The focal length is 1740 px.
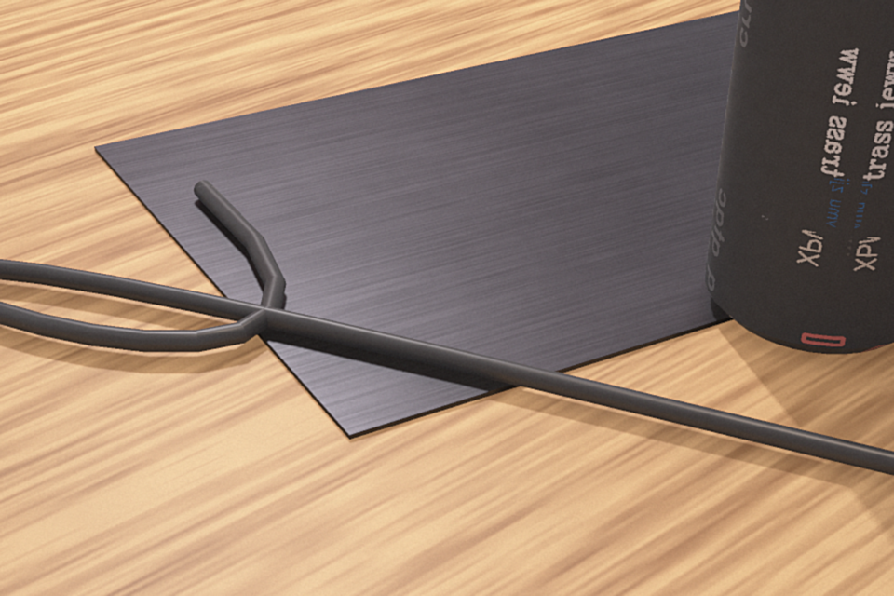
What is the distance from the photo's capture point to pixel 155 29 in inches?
29.43

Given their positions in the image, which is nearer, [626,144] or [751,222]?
[751,222]

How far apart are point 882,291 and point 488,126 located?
0.650 ft

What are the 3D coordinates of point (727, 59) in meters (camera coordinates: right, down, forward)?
(0.119, -0.101, 0.737)

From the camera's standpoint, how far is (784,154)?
51.1 cm

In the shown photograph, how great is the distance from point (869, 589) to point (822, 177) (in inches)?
4.88

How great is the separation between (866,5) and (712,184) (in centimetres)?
16.6

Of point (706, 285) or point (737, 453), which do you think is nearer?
point (737, 453)

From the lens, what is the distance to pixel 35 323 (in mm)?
534

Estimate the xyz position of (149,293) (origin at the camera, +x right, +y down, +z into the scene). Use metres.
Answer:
(-0.094, -0.001, 0.551)

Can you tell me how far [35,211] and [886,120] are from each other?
0.292 meters

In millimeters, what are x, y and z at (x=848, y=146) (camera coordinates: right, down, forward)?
(116, -44, 500)

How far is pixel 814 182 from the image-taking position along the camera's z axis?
0.509 meters

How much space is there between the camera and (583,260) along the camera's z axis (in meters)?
0.589

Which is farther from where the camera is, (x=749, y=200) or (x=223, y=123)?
(x=223, y=123)

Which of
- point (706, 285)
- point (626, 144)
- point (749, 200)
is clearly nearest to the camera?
point (749, 200)

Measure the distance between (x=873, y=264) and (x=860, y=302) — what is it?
0.013 metres

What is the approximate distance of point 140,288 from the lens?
1.811 ft

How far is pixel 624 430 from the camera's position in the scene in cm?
50.9

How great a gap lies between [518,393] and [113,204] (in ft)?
0.583

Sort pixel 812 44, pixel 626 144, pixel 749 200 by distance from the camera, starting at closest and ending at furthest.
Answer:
pixel 812 44
pixel 749 200
pixel 626 144

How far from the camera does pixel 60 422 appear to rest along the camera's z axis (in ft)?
1.650

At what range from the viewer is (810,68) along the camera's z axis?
49.4cm
